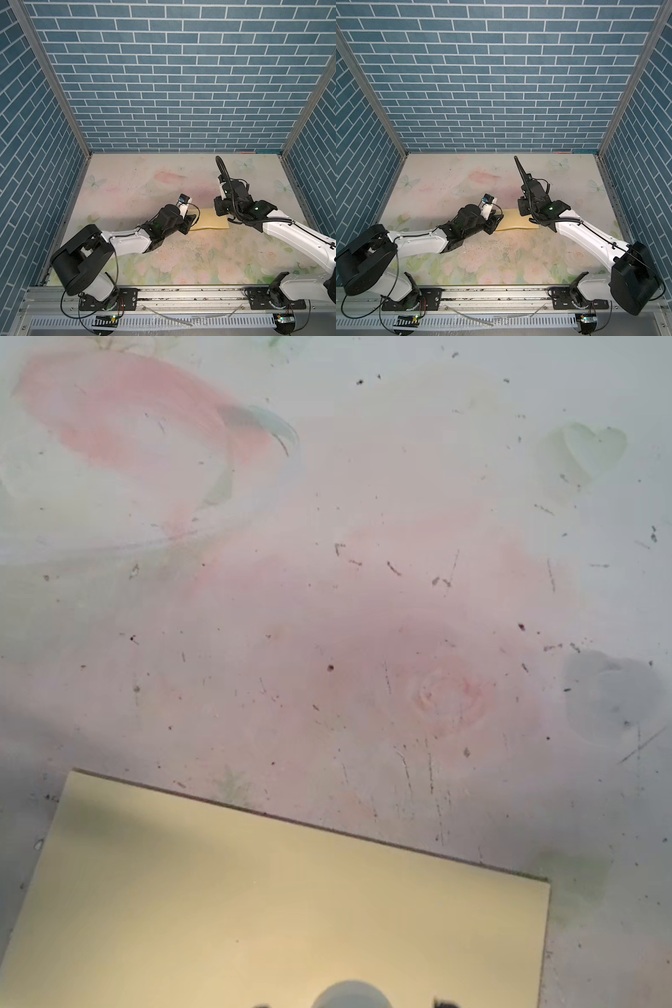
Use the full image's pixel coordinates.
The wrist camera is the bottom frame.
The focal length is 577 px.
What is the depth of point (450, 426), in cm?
32.5
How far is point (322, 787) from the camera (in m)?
0.264
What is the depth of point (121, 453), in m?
0.332
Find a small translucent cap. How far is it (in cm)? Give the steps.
Position in the image: (610, 694)
Edges: (564, 695), (662, 695)
Apparent span = 662 - 564 = 98 px
Physical span ≈ 4.5 cm
Depth = focal length * physical span / apparent span = 577 * 4.5 / 98 = 26.5 cm
